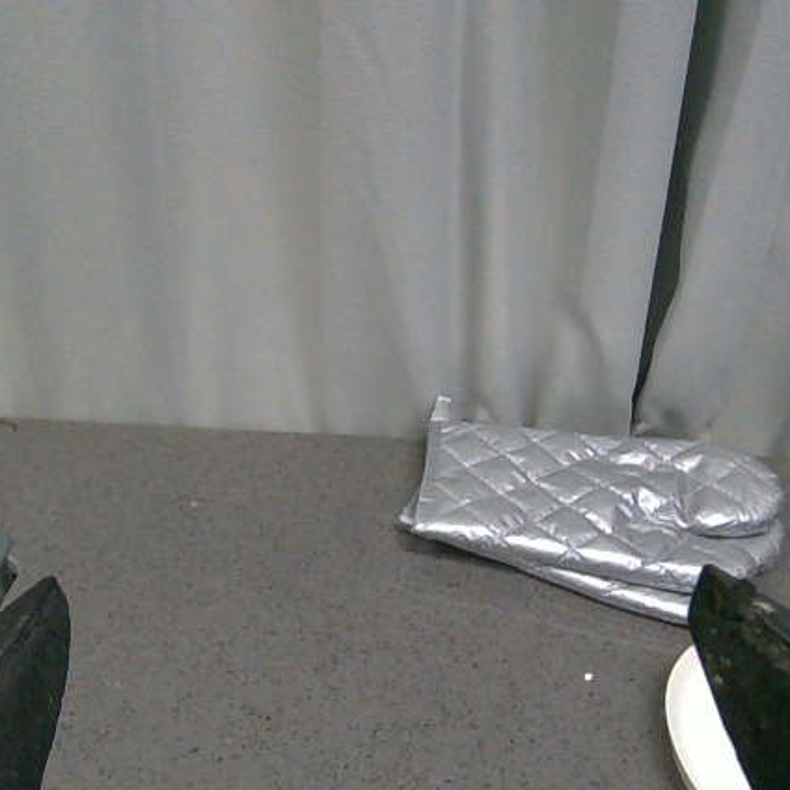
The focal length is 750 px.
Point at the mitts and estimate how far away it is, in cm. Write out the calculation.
Position in the image: (600, 509)
Edge pixels: (423, 466), (777, 555)
Apparent size = √((777 − 423)² + (555 − 466)²) = 365 px
Actual size ≈ 25.1 cm
Distance = focal length × actual size ÷ apparent size = 750 × 25.1 ÷ 365 = 51.6 cm
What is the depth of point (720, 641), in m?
0.092
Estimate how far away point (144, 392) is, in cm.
65.3
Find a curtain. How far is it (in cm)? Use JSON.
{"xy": [174, 207], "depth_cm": 56.5}
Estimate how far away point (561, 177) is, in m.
0.537
